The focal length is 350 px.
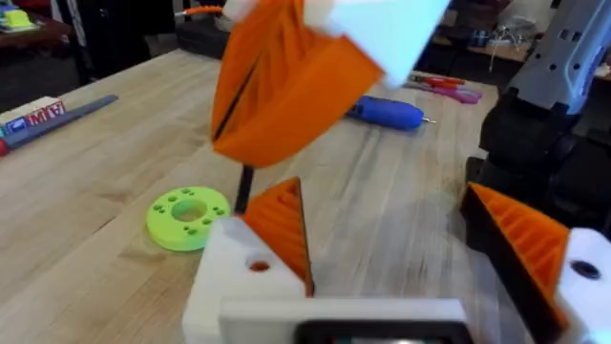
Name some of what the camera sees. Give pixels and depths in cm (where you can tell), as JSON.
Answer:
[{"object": "holder", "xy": [166, 227], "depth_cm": 35.8}, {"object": "blue screwdriver", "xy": [388, 113], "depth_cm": 59.4}, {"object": "green disc", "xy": [187, 215], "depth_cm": 39.7}, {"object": "thin dark screw", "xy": [246, 186]}]

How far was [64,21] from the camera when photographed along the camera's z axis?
2.366 m

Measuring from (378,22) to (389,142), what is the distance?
0.508 m

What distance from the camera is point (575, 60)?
1.100 ft

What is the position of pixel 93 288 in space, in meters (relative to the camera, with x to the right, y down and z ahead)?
(-0.192, 0.103, 0.318)

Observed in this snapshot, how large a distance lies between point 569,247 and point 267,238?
103 mm

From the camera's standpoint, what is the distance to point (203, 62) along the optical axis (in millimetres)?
811

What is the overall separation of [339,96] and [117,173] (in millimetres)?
438

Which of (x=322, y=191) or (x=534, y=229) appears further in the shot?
(x=322, y=191)

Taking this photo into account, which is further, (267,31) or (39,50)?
(39,50)

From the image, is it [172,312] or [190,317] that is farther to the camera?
[172,312]

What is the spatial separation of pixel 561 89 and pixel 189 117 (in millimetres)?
516

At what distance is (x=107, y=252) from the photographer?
0.351 meters

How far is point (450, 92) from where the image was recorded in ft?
2.487

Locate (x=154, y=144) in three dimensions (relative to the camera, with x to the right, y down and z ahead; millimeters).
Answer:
(-221, -46, 516)

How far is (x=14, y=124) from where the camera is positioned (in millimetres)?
492

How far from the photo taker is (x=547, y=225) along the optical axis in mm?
128

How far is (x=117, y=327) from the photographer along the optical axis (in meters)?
0.290
